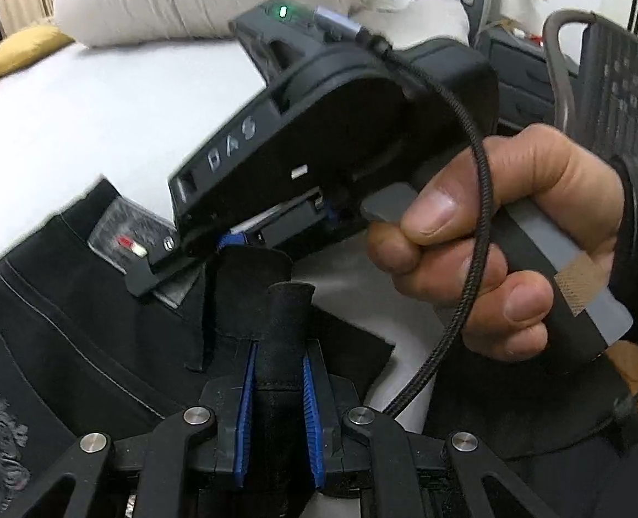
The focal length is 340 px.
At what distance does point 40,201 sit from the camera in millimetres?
235

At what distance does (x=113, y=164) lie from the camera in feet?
0.88

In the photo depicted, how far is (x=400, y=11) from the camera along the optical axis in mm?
718

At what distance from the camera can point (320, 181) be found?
115 millimetres

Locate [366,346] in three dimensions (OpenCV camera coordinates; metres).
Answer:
(0.024, 0.042, 0.161)

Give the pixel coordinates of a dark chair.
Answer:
(628, 85)

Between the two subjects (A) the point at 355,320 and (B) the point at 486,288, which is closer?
(B) the point at 486,288

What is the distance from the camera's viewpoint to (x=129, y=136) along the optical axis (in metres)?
0.30

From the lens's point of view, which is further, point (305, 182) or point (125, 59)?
point (125, 59)

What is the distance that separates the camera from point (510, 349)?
103mm

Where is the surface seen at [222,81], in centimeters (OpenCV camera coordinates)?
(-11.6, -22.5, 37.5)

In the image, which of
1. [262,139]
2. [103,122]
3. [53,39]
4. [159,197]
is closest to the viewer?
[262,139]

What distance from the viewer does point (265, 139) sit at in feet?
0.29

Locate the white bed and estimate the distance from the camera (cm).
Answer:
(78, 118), 33.0 cm

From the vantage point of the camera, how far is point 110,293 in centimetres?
17.0

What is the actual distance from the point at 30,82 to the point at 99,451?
84.2 cm

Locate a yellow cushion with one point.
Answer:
[17,49]

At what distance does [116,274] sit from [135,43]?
0.65 meters

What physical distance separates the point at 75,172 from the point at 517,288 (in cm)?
35.2

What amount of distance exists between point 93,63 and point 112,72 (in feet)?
0.46
